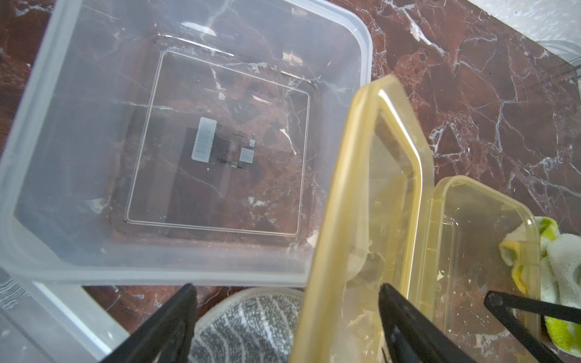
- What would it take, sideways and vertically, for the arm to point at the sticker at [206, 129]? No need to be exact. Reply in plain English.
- In the wrist camera view, aligning the jaws with the sticker at [206, 129] takes a move of 7 centimeters left and 5 centimeters up.
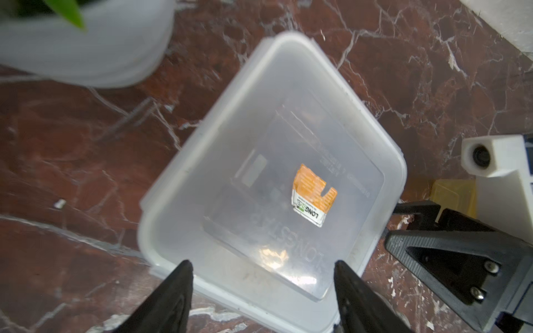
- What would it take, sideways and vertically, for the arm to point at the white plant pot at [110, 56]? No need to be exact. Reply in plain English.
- In the wrist camera view, aligning the jaws with the white plant pot at [110, 56] takes a move of 7 centimeters left and 9 centimeters up.
